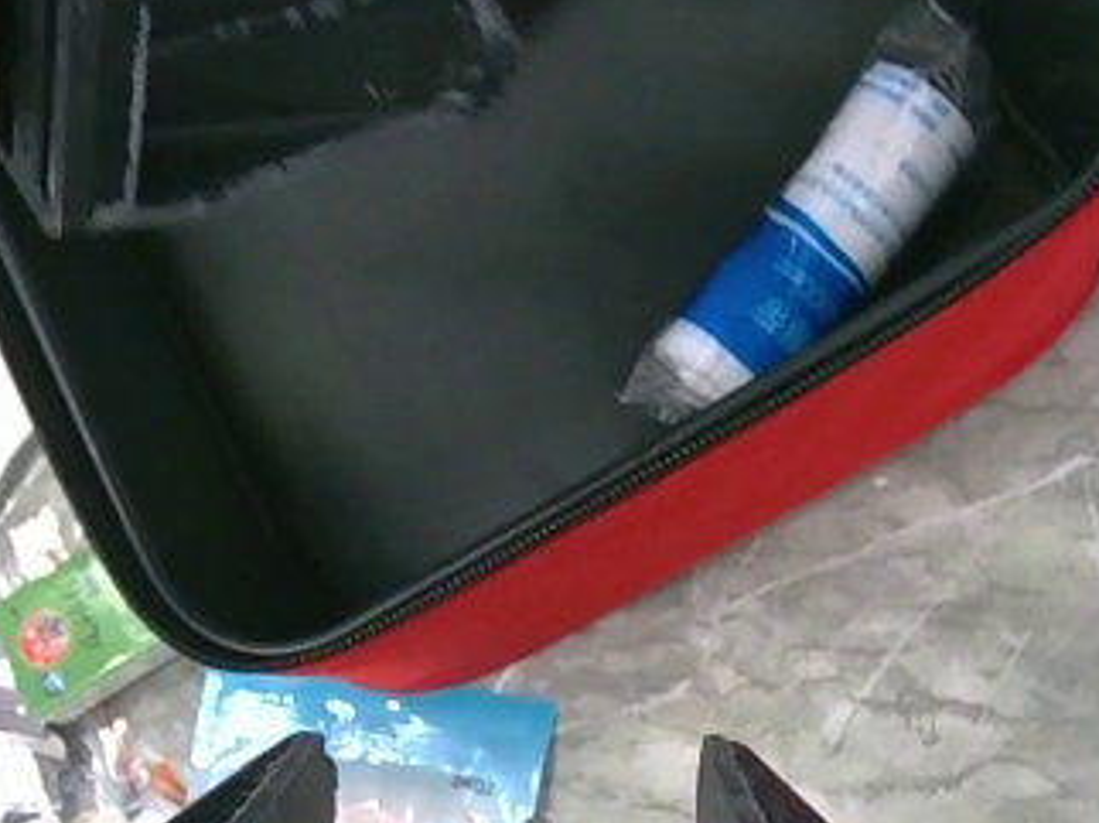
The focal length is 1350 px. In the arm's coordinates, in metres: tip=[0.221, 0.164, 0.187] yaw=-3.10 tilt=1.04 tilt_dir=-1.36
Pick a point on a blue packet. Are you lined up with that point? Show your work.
Blue packet: pixel (438, 770)
Going straight down, the gripper lands at: (752, 784)
Offset right in the picture ≈ -0.075 m
Offset up in the picture ≈ 0.003 m
Picture right, in the arm's axes = (cos(yaw), sin(yaw)) = (cos(-3.10), sin(-3.10)) = (-0.999, -0.042)
Picture up, in the arm's axes = (-sin(yaw), cos(yaw)) = (0.042, -0.999)
Move = offset right × picture right + offset up × picture up = -0.075 × (-0.999, -0.042) + 0.003 × (0.042, -0.999) = (0.075, 0.000) m
Target = tip + move = (0.221, 0.164) + (0.075, 0.000) = (0.296, 0.164) m
Distance to move = √(0.075² + 0.000²) = 0.075 m
Lined up (within 0.02 m)? 0.075 ≥ 0.02, so no
